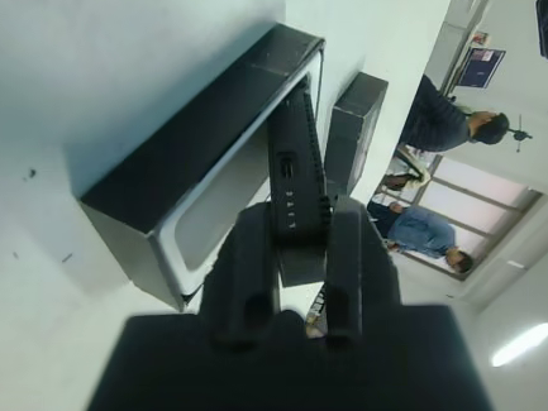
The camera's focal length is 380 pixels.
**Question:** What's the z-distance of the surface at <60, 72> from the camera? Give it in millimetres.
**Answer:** around 82 millimetres

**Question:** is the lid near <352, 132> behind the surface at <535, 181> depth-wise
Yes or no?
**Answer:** no

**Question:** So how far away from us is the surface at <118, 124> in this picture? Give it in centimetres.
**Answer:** around 10.2 centimetres

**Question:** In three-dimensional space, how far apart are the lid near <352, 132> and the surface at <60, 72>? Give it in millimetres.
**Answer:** around 230 millimetres

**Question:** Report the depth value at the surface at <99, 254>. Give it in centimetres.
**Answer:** around 11.5 centimetres

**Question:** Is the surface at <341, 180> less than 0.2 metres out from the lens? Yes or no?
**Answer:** no

